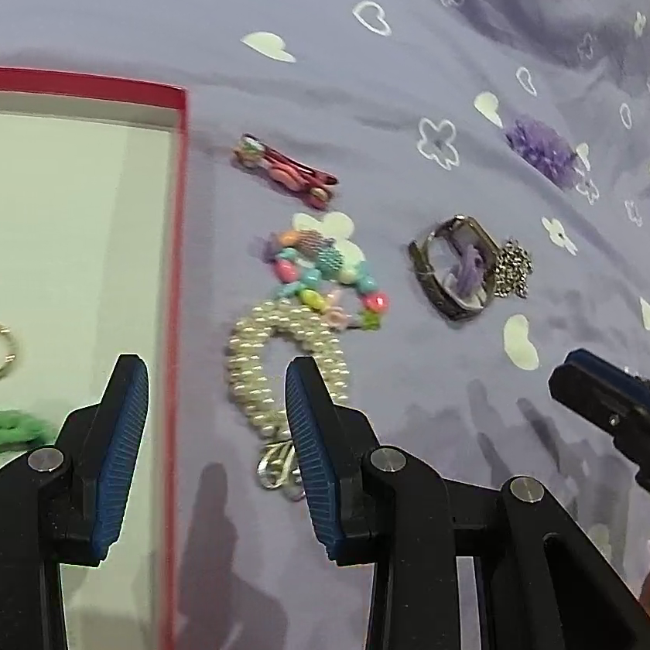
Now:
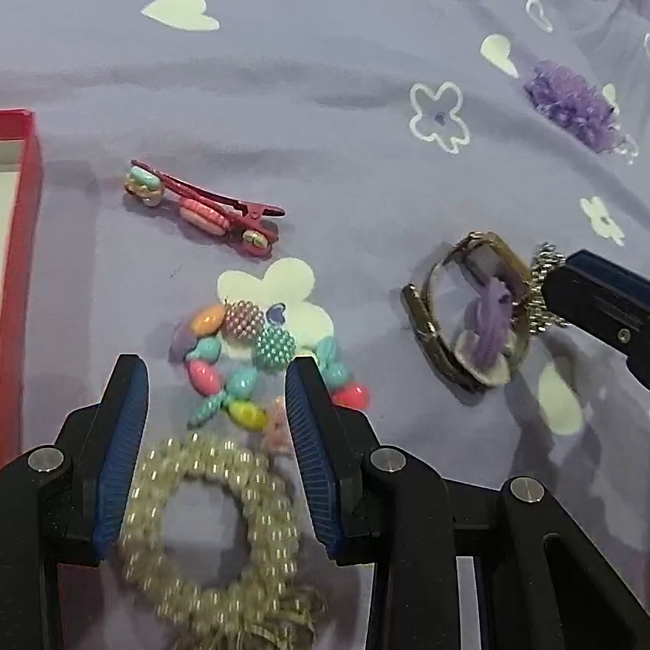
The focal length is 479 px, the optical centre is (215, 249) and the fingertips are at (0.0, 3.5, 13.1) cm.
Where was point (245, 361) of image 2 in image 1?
[310, 268]
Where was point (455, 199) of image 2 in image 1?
[448, 194]
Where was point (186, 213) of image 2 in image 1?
[275, 173]
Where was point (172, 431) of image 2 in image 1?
[266, 300]
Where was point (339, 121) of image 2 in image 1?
[371, 135]
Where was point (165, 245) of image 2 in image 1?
[259, 192]
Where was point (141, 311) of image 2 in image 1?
[243, 229]
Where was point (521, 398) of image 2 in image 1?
[491, 335]
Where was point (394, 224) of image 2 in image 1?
[405, 203]
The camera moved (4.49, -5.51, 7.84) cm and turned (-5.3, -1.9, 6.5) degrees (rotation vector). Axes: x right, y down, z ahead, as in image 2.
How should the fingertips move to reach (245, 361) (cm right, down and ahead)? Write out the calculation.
Same point in image 1: (310, 268)
Lens distortion: small
Without the rotation = (310, 268) rotated by (5.3, 1.9, -6.5) degrees = (326, 212)
Shift in y = 212 - 361 = -149 px
Pixels from centre = 212 - 249 = -37 px
Depth = (focal length * move down - pixels from centre * move ahead) / shift = (479 * (-5.51) - (-37) * 7.84) / (-149) = (-2639.29 - (-290.08)) / (-149) = -2349.21 / (-149) = 15.8 cm
Right of the camera = (x - centre x) * depth / focal length = (245 - 215) * 15.8 / 479 = 1.0 cm
Down from the camera = (y - centre y) * depth / focal length = (361 - 249) * 15.8 / 479 = 3.7 cm
From the fingertips = (right, down, depth) - fingertips = (1.0, 3.7, 15.8) - (0.0, 3.5, 13.1) = (1.0, 0.2, 2.7) cm
Between the fingers? no
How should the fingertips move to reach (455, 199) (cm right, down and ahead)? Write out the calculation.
Same point in image 1: (448, 194)
Lens distortion: significant, but it mostly cancels in the depth
Without the rotation = (448, 194) rotated by (5.3, 1.9, -6.5) degrees = (462, 119)
Shift in y = 119 - 199 = -80 px
Pixels from centre = 119 - 249 = -130 px
Depth = (focal length * move down - pixels from centre * move ahead) / shift = (479 * (-5.51) - (-130) * 7.84) / (-80) = (-2639.29 - (-1019.2)) / (-80) = -1620.09 / (-80) = 20.3 cm
Right of the camera ~ 11.3 cm
Down from the camera ~ -2.3 cm
From the fingertips = (right, down, depth) - fingertips = (11.3, -2.3, 20.3) - (0.0, 3.5, 13.1) = (11.3, -5.8, 7.2) cm
Between the fingers? no
